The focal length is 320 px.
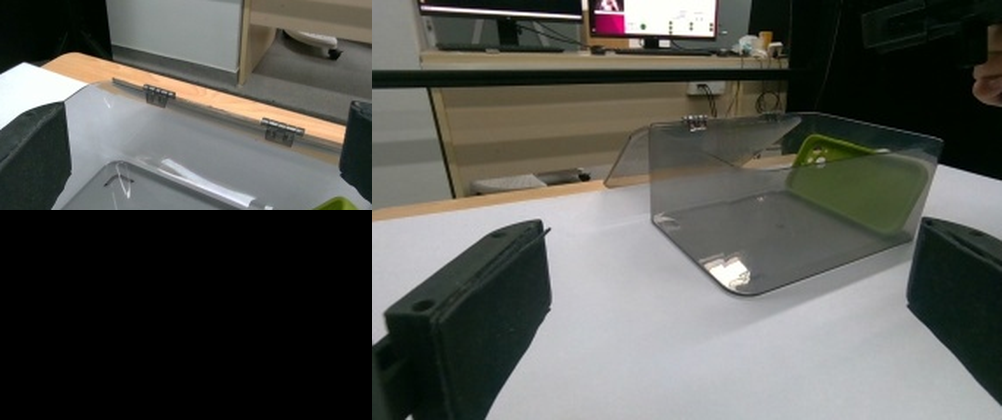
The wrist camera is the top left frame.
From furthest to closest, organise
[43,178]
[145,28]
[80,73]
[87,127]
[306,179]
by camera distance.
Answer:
1. [145,28]
2. [80,73]
3. [87,127]
4. [306,179]
5. [43,178]

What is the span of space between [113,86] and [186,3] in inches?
49.47

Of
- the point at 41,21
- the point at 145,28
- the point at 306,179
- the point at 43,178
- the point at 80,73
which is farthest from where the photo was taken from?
the point at 145,28

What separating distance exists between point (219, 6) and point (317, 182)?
1.253 m

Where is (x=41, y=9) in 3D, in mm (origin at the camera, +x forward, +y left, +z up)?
(1408, 655, 436)

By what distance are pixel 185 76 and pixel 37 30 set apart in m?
0.743

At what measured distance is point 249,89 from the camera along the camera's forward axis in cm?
154.4

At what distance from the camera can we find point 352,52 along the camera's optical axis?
1.825 meters

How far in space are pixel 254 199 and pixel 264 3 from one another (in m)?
1.176

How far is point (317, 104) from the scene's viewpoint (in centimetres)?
144.1

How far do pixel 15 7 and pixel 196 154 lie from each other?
4.412 feet

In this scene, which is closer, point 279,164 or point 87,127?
point 279,164

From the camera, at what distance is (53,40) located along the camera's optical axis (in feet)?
4.979

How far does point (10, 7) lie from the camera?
1.299 meters

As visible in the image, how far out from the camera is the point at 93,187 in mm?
308

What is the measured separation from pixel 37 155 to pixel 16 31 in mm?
1500

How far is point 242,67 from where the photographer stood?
1516mm

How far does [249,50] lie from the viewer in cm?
152.0

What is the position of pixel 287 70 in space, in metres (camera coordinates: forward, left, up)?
(1.679, -0.534, 0.182)

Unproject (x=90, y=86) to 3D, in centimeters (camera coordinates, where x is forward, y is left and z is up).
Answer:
(27.6, 8.4, 1.6)

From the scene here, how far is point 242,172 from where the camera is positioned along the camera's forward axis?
0.268m

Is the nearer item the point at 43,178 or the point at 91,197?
the point at 43,178

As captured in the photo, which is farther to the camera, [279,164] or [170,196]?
[170,196]
